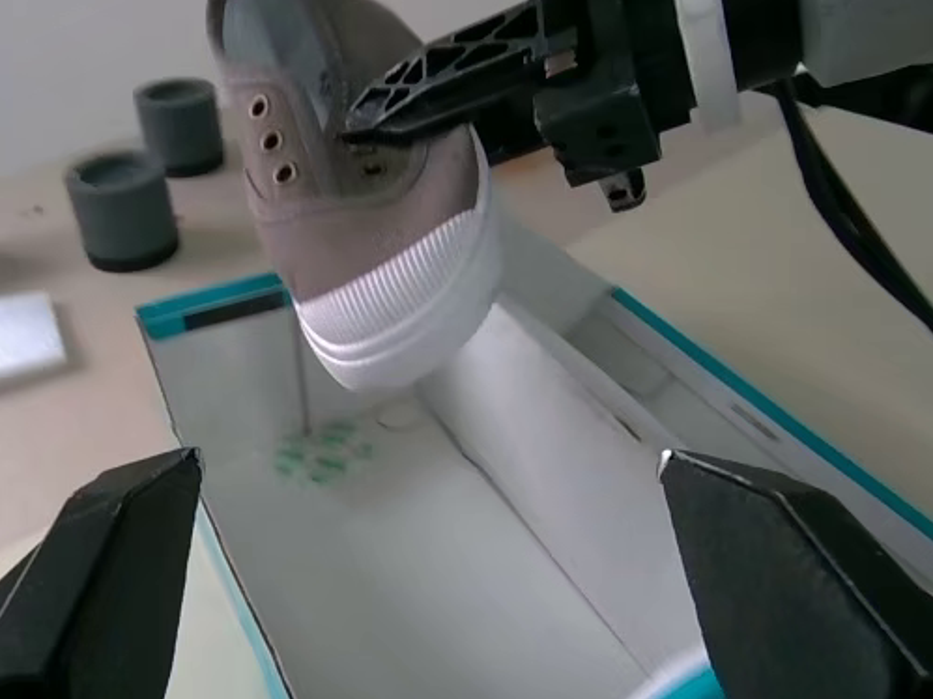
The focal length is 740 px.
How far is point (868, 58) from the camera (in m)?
0.17
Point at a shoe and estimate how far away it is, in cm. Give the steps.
Pixel: (363, 195)
Edge pixels: (249, 201), (480, 145)
Span in the image = √((480 - 249)² + (201 - 145)²) = 238 px
Actual span ≈ 7.2 cm
Depth = focal length · actual span / span in the image = 740 · 7.2 / 238 = 22.4 cm
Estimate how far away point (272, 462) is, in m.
0.34
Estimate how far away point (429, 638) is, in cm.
27.0
